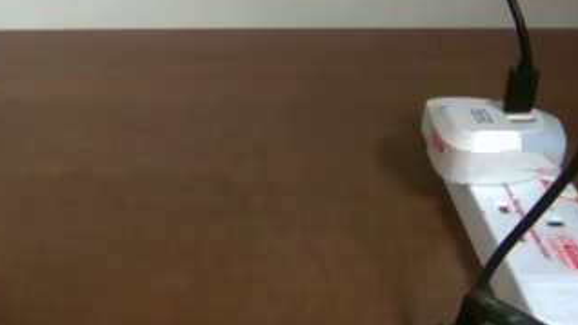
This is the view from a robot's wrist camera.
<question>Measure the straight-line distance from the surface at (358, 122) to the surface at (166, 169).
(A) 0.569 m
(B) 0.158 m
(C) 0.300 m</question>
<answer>(B)</answer>
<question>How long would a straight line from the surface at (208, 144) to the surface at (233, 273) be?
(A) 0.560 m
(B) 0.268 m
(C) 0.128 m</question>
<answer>(C)</answer>
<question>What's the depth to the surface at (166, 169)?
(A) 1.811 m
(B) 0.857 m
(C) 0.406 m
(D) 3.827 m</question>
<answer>(C)</answer>
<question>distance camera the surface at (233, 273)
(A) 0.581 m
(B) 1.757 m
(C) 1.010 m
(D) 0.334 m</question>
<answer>(D)</answer>
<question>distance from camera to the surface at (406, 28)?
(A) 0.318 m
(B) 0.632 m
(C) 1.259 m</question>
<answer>(B)</answer>
